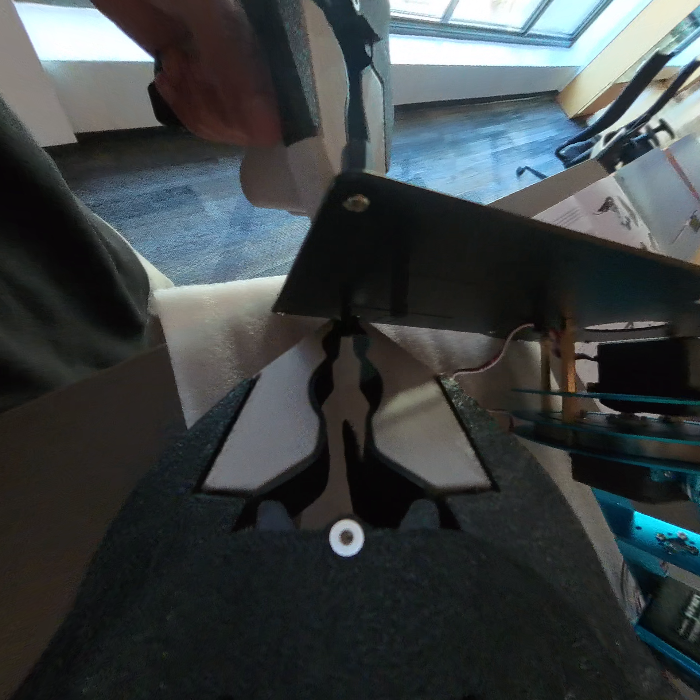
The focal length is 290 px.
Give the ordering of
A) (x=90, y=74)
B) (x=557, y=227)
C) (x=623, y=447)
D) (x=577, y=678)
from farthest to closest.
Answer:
1. (x=90, y=74)
2. (x=623, y=447)
3. (x=557, y=227)
4. (x=577, y=678)

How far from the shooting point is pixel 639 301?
12.4 centimetres

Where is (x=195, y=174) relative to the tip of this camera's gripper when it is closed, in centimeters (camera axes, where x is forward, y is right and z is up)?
(116.4, -69.3, 77.4)

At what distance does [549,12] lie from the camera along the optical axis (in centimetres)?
260.6

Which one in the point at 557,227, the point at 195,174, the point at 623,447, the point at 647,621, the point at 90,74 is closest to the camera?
the point at 557,227

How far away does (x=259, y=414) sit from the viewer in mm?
81

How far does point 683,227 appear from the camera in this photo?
1995mm

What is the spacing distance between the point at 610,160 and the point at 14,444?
1789mm

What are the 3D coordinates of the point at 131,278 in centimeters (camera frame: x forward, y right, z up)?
(24.7, -18.4, 6.0)

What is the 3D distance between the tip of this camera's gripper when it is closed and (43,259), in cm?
16.5

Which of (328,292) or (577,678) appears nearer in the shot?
(577,678)

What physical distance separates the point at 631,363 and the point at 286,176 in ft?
0.708

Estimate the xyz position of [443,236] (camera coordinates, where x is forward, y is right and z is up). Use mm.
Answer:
(76, 24, 29)

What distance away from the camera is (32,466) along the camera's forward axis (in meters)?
0.114

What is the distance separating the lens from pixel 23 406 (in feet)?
0.385

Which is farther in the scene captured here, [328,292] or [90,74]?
[90,74]

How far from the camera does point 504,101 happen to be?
2.862 m

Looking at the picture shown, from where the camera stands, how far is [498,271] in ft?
0.319

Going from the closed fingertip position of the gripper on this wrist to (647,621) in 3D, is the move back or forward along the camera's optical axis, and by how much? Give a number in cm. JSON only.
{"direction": "forward", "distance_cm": 4.2}

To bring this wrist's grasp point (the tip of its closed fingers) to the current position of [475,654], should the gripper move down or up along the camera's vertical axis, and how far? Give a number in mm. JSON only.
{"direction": "down", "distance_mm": 56}

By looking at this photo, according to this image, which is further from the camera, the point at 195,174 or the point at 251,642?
the point at 195,174

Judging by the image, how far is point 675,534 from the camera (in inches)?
7.32

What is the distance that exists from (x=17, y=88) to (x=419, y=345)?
150.0cm

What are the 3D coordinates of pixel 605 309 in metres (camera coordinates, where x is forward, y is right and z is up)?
(0.137, 0.119, 0.019)

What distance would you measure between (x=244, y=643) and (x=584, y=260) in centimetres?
11.9

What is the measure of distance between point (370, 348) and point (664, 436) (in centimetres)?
14.3

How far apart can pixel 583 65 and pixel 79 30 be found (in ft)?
14.723
